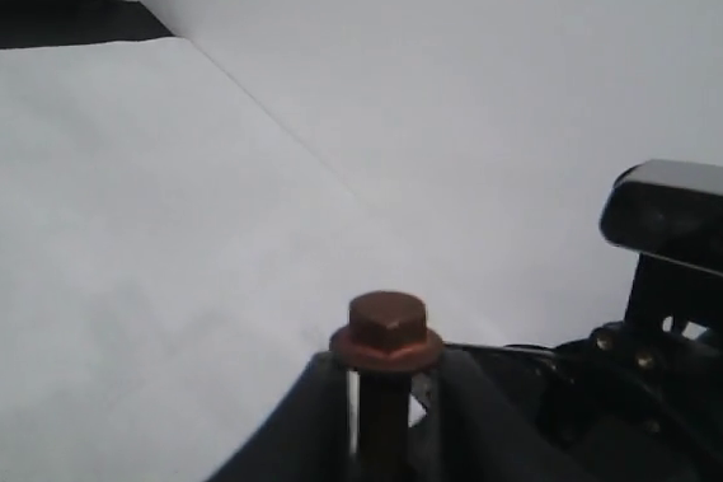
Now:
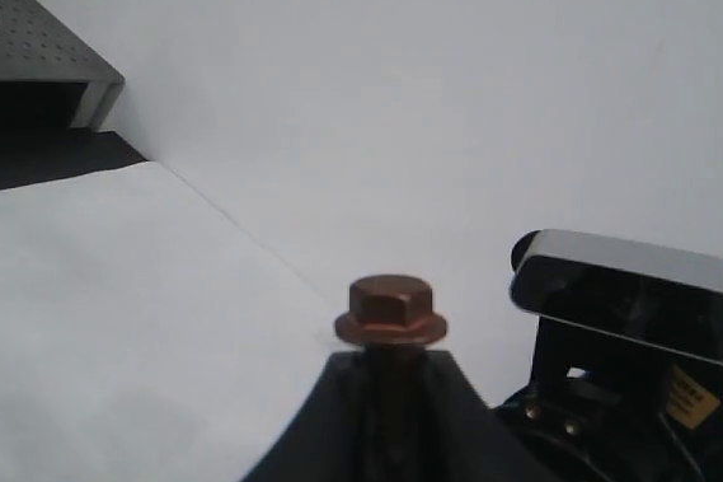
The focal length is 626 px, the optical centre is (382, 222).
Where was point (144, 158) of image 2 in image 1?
[171, 33]
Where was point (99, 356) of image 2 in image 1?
[101, 239]
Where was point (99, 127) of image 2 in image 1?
out of view
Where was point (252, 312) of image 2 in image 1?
[278, 211]
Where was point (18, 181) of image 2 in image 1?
[26, 41]
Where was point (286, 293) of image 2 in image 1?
[318, 195]
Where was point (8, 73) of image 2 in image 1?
out of view
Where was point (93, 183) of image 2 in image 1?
[111, 54]
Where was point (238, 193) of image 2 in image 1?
[271, 82]
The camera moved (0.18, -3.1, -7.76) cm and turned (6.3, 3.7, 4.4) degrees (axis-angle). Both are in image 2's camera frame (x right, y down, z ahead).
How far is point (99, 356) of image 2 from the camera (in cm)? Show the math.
Same point in image 1: (101, 239)
Lens distortion: small
With the camera's turn undone = (101, 239) rotated by (-6.3, -3.7, -4.4) degrees = (52, 334)
Shift in x = 52 − 99 = -47 px
Pixels from centre = 52 − 382 = -330 px
Depth = (focal length × move right − pixels from centre × move ahead) ÷ shift = (626 × 0.18 − (-330) × (-7.76)) ÷ (-47) = (112.68 − 2560.8) ÷ (-47) = -2448.12 ÷ (-47) = 52.1 cm
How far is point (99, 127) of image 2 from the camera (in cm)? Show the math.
Same point in image 1: out of view, so can't triangulate
Depth by eye ≈ 79.6 cm
